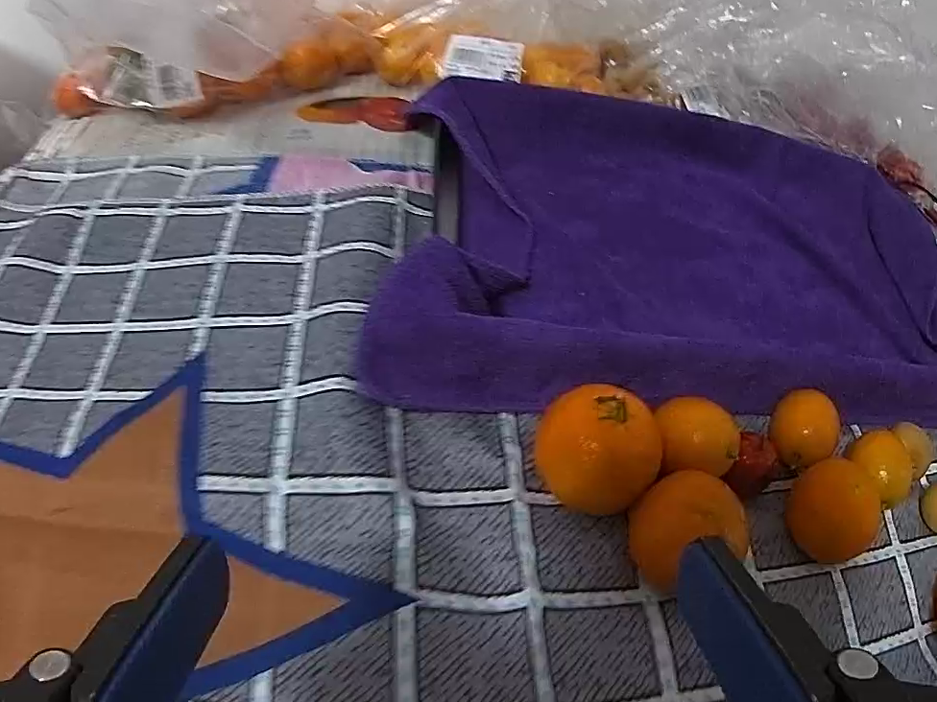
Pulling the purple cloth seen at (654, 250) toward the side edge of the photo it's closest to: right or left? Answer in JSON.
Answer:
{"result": "right"}
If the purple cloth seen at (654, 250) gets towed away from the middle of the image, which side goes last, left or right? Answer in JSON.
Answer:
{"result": "left"}
